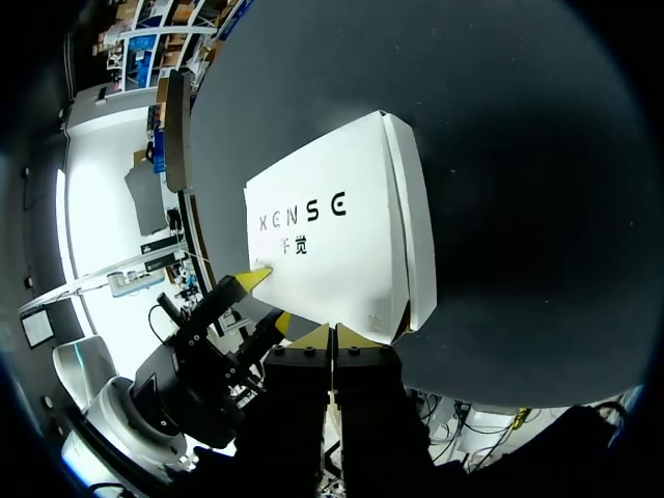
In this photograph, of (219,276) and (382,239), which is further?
(219,276)

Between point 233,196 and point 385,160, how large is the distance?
1.097ft

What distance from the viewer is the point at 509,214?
0.104 meters

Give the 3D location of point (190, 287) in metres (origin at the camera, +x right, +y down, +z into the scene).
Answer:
(-1.016, 0.270, 1.287)

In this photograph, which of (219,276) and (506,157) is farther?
(219,276)

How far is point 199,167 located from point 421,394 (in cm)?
134.7

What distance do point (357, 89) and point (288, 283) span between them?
0.601 ft

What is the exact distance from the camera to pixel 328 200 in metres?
0.147

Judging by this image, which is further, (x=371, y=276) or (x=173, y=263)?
(x=173, y=263)

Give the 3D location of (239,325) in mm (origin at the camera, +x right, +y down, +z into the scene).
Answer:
(-622, 494, 1274)

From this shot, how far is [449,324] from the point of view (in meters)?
0.151

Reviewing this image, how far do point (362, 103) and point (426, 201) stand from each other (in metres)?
0.100

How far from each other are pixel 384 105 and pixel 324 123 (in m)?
0.067

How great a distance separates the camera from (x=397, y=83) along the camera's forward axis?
127 millimetres

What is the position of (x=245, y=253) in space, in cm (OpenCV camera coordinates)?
(-16.7, 0.7, 38.6)

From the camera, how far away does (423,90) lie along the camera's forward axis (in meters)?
0.117

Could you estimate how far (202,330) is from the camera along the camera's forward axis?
0.467 feet

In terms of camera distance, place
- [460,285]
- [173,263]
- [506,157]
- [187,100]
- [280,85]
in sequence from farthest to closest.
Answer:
[187,100]
[173,263]
[280,85]
[460,285]
[506,157]

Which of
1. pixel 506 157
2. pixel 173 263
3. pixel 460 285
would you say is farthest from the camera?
pixel 173 263

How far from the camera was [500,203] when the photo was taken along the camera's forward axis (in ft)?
0.351

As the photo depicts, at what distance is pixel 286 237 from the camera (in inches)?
7.35

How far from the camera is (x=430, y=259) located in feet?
0.450

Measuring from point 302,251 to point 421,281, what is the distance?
0.094m
